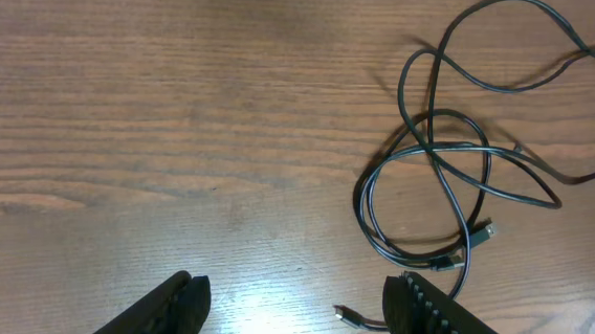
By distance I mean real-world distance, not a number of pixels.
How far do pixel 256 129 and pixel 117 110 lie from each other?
118mm

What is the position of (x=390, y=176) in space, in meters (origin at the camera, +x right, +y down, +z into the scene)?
(0.093, 0.010, 0.342)

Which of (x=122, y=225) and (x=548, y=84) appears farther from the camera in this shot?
(x=548, y=84)

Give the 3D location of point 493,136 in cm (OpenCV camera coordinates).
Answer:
(21.2, -3.3, 36.6)

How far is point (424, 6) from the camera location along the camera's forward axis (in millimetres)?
343

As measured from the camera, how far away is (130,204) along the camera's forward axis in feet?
0.961

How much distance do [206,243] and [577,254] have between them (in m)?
0.425

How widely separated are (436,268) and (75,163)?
0.356 metres

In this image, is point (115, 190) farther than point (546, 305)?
No

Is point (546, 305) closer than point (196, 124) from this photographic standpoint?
No

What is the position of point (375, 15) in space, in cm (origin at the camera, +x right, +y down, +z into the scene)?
(7.6, -14.8, 33.2)

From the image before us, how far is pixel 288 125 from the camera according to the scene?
319 mm

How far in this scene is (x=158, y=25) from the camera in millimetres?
292

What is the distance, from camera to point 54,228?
0.281 metres

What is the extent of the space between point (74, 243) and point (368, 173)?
10.63 inches

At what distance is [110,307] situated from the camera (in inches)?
11.55

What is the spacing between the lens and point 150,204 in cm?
29.6

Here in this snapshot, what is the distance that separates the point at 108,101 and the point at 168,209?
0.105 meters

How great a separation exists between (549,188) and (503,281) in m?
0.118

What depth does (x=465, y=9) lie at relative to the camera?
0.352 m

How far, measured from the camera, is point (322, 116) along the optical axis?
1.067ft
